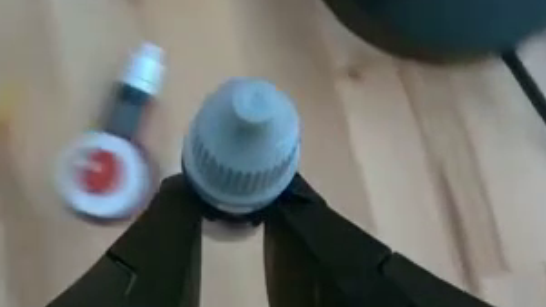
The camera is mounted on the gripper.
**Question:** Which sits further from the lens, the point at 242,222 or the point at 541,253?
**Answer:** The point at 541,253

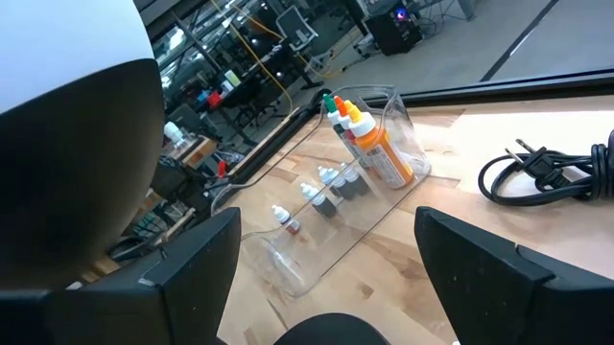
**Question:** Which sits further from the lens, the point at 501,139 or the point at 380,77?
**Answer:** The point at 380,77

